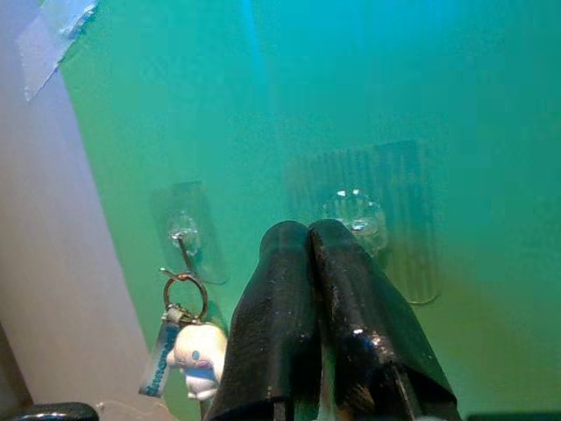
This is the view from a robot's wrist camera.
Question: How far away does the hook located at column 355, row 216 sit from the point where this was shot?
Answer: 12.0 cm

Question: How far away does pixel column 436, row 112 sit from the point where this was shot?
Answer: 9.6 cm

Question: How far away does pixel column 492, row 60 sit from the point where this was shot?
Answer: 8.6 cm

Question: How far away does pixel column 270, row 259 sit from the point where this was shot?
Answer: 7.6 cm

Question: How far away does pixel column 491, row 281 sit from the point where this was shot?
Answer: 9.9 cm

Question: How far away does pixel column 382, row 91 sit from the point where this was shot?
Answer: 10.3 cm

